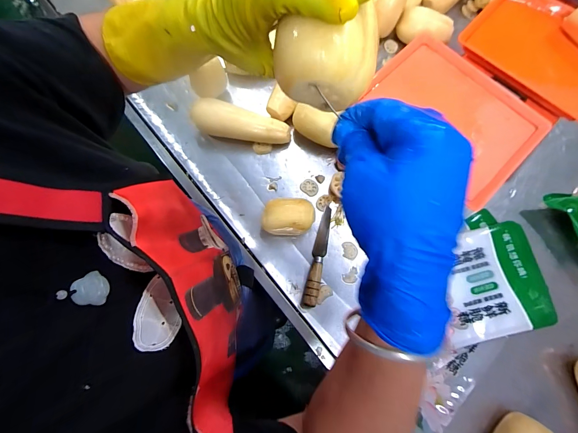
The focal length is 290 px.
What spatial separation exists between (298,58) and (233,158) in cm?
43.5

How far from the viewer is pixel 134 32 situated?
28.5 centimetres

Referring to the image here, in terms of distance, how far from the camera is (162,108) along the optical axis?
646mm

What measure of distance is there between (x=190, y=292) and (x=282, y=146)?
1.504ft

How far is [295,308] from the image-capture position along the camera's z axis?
53.5cm

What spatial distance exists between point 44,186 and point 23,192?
0.014 meters

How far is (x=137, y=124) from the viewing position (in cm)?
59.5

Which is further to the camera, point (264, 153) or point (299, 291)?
point (264, 153)

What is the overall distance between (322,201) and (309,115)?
17.8 cm

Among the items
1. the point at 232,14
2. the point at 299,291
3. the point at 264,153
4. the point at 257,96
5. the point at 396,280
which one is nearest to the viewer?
the point at 396,280

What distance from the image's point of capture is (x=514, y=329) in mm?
508

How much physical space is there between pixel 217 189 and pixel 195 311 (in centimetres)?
40.7

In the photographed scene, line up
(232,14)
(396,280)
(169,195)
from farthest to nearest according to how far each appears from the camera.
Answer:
(169,195)
(232,14)
(396,280)

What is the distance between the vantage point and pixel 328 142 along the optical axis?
593 mm

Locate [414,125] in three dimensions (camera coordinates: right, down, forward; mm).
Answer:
(65, -47, 148)

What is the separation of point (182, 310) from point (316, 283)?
35.4cm

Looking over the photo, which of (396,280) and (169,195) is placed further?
(169,195)

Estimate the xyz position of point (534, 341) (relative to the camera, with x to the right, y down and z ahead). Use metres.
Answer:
(0.453, 0.231, 0.527)

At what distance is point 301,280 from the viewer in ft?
1.825

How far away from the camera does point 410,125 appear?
0.489 ft

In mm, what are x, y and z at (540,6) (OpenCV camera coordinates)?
(498, -417, 565)

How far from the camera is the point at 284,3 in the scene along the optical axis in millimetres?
186

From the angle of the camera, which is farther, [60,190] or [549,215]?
[549,215]
